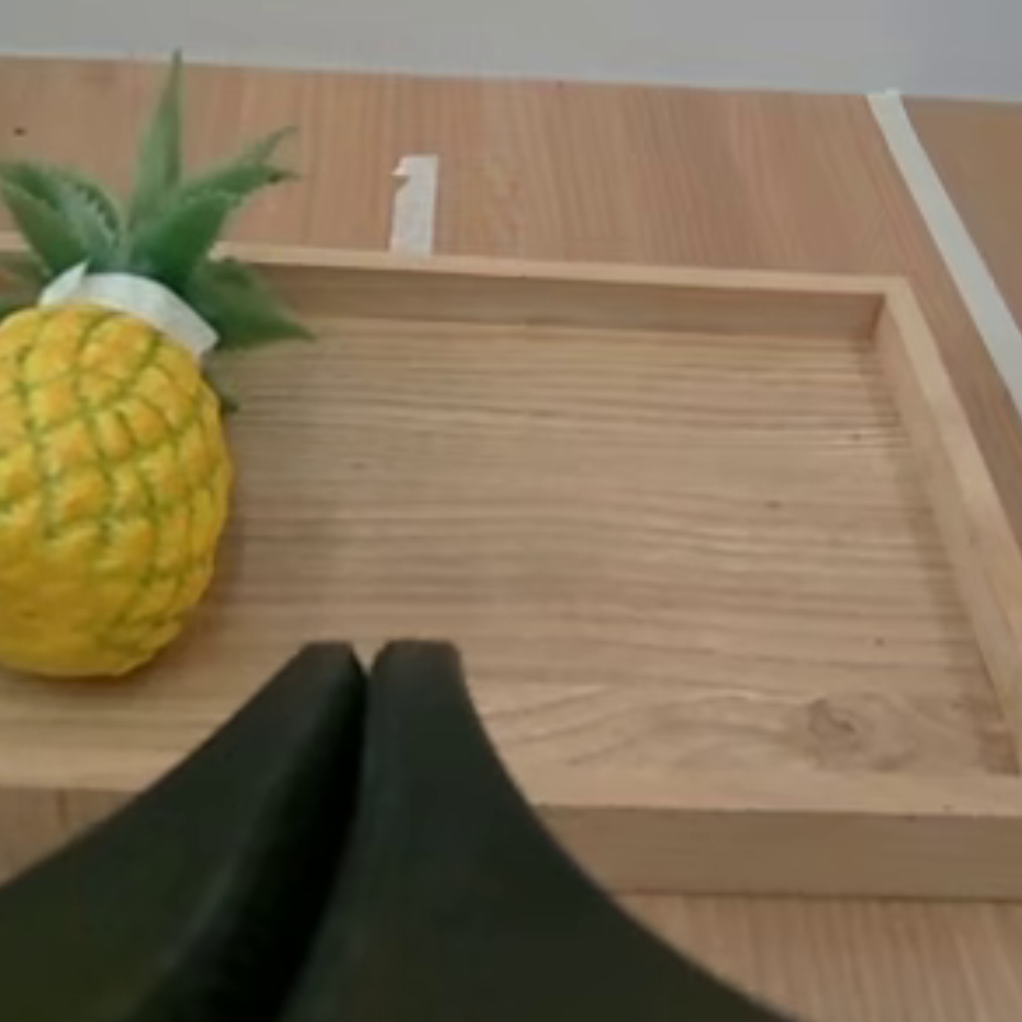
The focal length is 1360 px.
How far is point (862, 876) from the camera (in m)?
0.233
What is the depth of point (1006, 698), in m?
0.258
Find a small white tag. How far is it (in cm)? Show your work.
Pixel: (120, 292)
Endpoints: (56, 279), (215, 333)
Size in the image = sqrt((215 - 56)^2 + (333 - 279)^2) = 168 px
Real size ≈ 3.3 cm
Depth = focal length * real size / size in the image = 1360 * 3.3 / 168 = 26.7 cm
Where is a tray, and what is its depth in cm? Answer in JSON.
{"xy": [687, 502], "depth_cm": 30.3}
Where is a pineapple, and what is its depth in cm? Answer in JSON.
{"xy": [50, 495], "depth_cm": 21.9}
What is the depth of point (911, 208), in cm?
42.6
